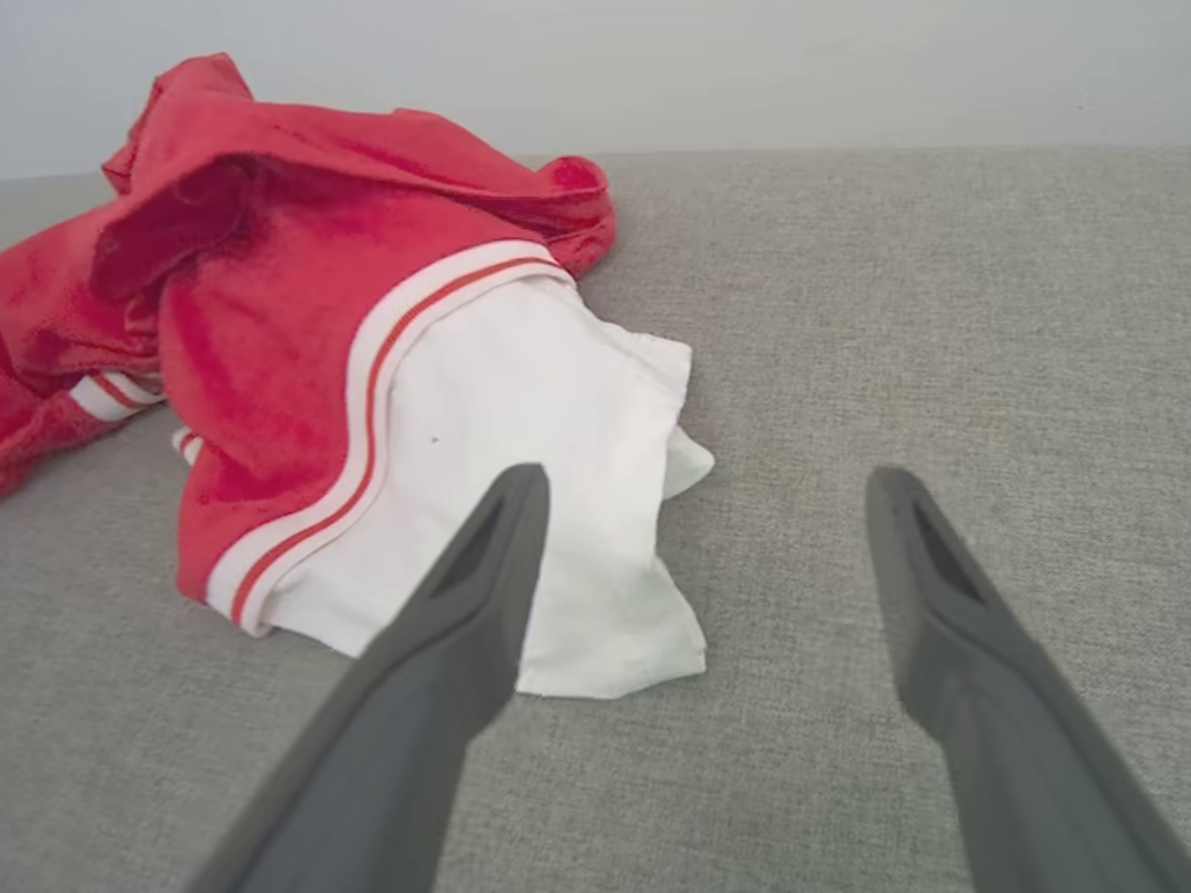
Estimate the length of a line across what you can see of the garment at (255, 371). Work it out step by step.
Physical size ≈ 14.0 cm
Opposite edges: (214, 607), (303, 106)
Size in pixels = √((303 − 214)² + (607 − 106)²) = 509 px
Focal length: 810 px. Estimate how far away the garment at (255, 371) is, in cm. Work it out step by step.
Depth = focal length × physical size ÷ size in pixels = 810 × 14.0 ÷ 509 = 22.3 cm
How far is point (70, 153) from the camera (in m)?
0.672
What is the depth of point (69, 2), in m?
0.559
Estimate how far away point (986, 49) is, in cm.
46.8
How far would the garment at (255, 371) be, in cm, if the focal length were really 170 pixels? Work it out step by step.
Depth = focal length × physical size ÷ size in pixels = 170 × 14.0 ÷ 509 = 4.7 cm
